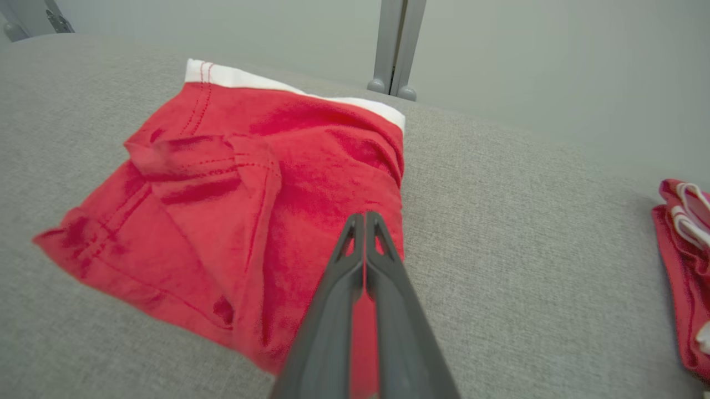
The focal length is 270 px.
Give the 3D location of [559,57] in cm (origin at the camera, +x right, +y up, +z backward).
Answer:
(34.6, 23.7, -44.8)

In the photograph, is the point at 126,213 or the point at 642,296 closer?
the point at 126,213

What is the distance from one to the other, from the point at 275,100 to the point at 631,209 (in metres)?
0.282

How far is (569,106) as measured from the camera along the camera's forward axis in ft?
1.627

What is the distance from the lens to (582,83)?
0.463 metres

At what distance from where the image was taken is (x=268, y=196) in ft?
0.384

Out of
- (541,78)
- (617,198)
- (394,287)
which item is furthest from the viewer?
(541,78)

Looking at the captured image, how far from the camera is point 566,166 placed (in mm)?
244

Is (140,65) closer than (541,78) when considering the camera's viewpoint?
Yes

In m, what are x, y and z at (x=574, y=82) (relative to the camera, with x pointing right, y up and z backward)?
(0.387, 0.203, -0.465)

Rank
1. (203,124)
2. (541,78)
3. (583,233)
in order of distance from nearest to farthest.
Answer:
(203,124) → (583,233) → (541,78)

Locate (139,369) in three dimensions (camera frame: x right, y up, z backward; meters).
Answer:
(-0.099, -0.079, -0.121)

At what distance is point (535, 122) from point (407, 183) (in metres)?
0.484

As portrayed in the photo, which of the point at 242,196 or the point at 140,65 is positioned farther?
the point at 140,65

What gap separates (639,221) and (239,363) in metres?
0.293

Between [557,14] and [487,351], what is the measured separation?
1.699ft

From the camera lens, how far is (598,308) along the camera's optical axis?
0.509 feet

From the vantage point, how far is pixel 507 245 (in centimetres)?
17.7

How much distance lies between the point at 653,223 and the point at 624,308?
0.101 m

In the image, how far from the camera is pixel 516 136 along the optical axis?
27.3cm

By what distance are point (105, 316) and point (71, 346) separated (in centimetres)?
1.9

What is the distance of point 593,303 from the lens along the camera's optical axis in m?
0.157

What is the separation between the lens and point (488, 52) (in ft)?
1.578
